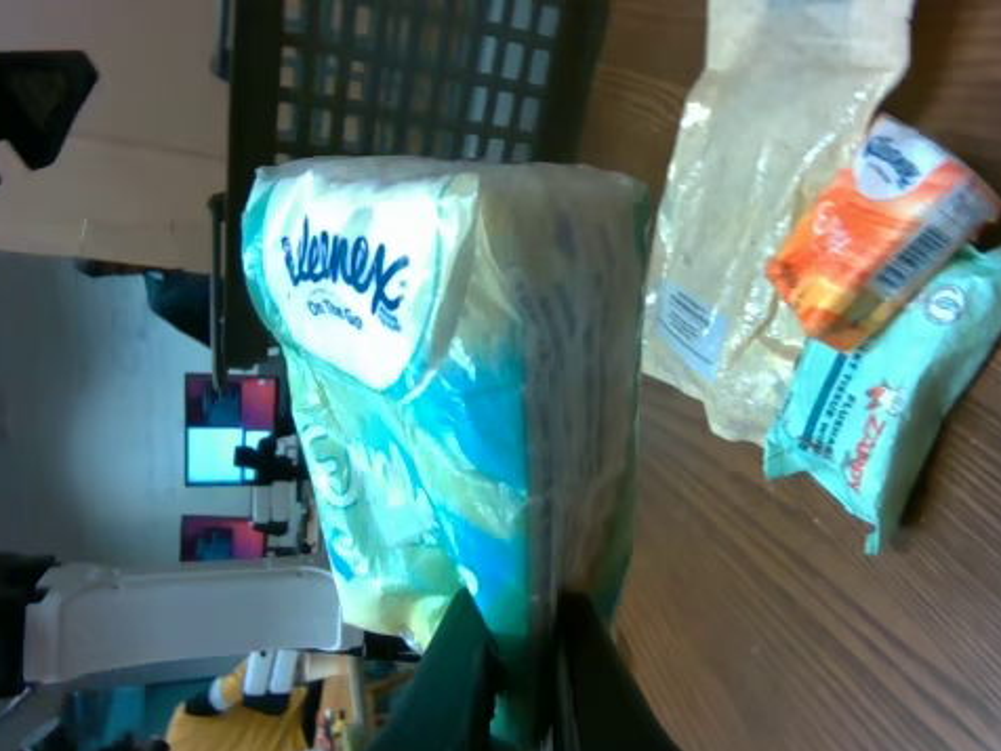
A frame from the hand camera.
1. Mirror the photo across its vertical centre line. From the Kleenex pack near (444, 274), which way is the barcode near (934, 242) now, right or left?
Left.
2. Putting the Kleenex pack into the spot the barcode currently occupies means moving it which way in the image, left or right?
Right.
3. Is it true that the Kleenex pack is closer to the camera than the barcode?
Yes.
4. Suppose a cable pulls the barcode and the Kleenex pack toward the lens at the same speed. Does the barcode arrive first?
No.
